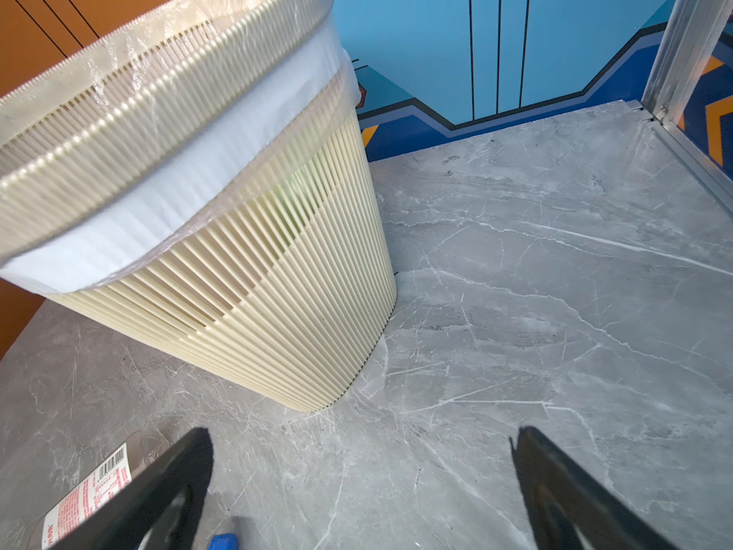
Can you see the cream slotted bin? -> yes
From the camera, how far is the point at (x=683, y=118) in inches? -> 17.9
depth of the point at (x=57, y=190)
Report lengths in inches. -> 3.9
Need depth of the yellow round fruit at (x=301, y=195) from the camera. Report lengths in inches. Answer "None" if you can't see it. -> None
